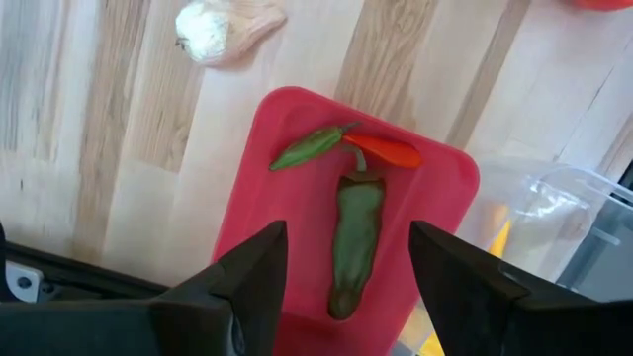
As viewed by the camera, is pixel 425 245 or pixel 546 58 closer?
pixel 425 245

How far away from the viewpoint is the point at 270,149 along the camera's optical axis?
22.9cm

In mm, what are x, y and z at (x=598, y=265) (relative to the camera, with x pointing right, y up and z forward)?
(228, -69, 259)

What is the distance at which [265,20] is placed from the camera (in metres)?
0.198

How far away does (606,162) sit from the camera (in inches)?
9.44

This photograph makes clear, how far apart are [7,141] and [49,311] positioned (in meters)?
0.280

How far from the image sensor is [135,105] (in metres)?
0.225

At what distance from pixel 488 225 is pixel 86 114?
306 mm

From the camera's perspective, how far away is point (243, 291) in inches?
2.50

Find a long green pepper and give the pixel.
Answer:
(353, 238)

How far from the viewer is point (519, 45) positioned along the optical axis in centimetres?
21.7

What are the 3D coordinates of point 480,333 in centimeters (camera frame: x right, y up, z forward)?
(3.4, -3.2, 6.7)

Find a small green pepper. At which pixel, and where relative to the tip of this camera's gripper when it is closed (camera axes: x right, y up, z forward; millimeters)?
(309, 146), offset (-17, 43, 110)

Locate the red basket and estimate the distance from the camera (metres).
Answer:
[287,188], 0.240 metres

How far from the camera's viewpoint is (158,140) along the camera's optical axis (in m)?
0.232

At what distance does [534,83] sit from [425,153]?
0.092 metres

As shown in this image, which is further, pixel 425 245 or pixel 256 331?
pixel 425 245

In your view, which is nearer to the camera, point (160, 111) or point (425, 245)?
point (425, 245)

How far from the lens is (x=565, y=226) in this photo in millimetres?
252
